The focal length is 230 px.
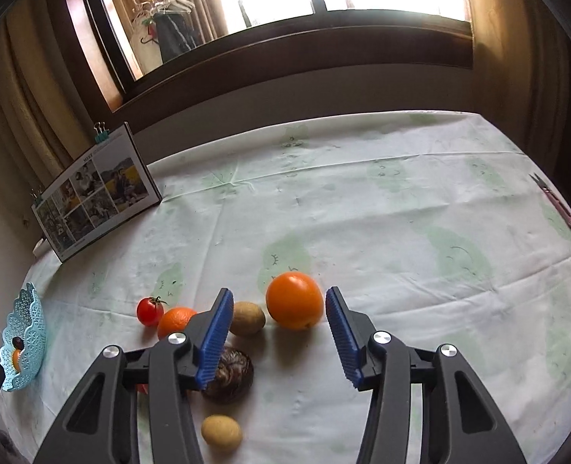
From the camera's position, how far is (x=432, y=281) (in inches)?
5.88

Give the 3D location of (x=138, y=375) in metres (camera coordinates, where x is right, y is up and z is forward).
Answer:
(-0.052, -0.051, 0.059)

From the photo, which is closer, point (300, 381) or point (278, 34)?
point (300, 381)

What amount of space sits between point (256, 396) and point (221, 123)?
0.654 meters

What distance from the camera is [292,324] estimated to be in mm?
142

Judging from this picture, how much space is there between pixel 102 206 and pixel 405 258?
1.417 feet

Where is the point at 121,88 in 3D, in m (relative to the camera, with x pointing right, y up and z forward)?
(-0.595, 0.527, 0.576)

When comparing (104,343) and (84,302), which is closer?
(104,343)

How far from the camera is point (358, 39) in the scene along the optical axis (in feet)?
1.384

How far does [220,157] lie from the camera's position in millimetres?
357

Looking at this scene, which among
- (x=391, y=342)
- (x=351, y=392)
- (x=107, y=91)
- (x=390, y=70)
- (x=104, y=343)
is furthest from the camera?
(x=107, y=91)

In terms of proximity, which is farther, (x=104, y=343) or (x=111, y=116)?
(x=111, y=116)

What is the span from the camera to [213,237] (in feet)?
0.790

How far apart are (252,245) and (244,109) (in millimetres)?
502

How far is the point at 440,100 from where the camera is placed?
18.97 inches

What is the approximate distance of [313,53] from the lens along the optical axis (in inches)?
18.24

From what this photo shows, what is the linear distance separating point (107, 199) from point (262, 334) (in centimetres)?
33.8

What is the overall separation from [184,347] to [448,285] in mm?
175

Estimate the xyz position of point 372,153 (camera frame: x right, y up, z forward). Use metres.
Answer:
(0.111, 0.101, 0.273)

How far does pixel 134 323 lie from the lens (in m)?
0.189

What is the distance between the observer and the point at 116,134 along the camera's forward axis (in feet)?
0.874

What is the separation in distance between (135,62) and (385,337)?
109.4cm

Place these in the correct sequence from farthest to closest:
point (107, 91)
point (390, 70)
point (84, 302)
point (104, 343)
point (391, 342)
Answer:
point (107, 91) > point (390, 70) > point (84, 302) > point (104, 343) > point (391, 342)
